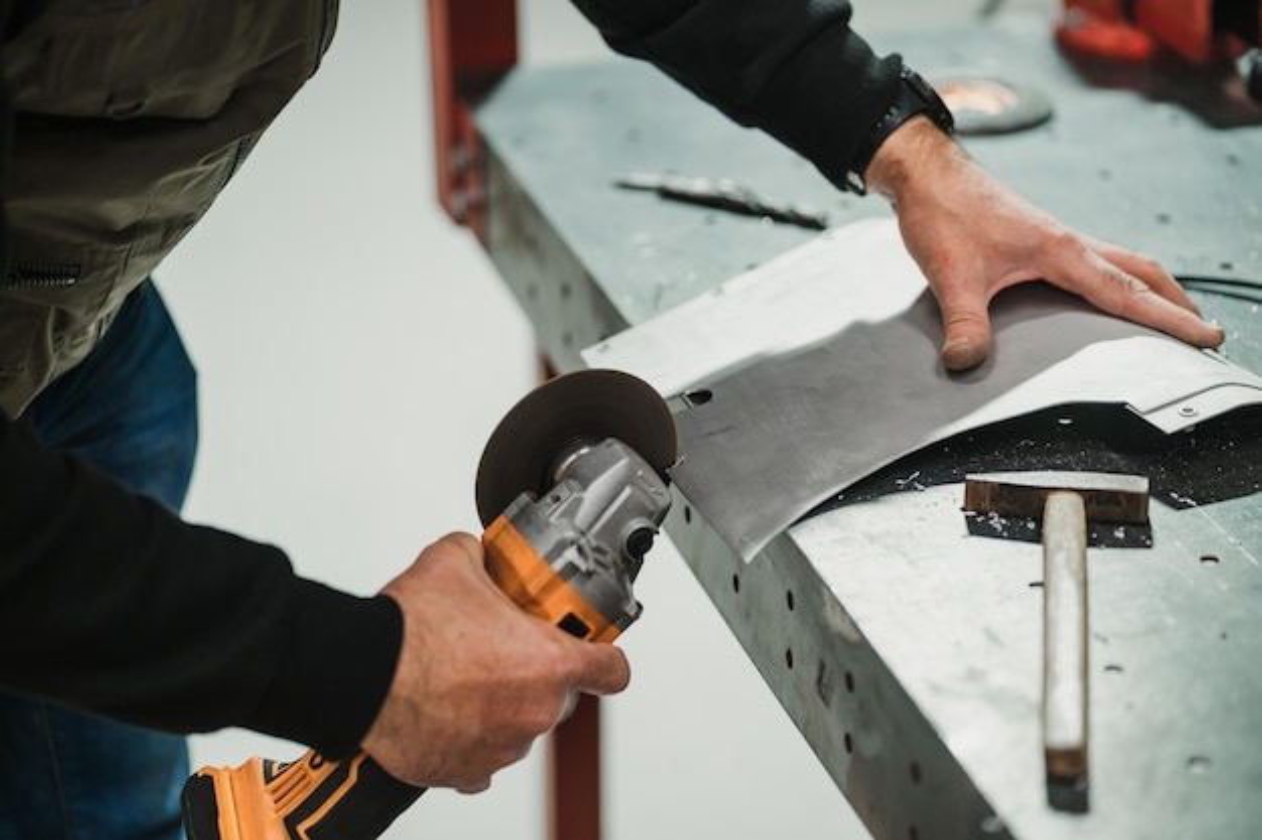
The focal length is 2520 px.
line length the hammer head seen at column 1043, row 484 to the hammer seen at column 1061, row 585 (m): 0.1
line length the cutting disc seen at column 567, row 428 to pixel column 1049, row 142 (m): 0.8
line length pixel column 1067, row 502 to the black cuff seen at column 331, row 669 (m): 0.5
line length pixel column 1091, row 385 to pixel column 117, row 137 (m): 0.6
camera depth of the cutting disc seen at column 567, row 428 (m): 1.6
nearer item, the black cuff seen at column 331, row 669 vs pixel column 1091, row 385: black cuff seen at column 331, row 669
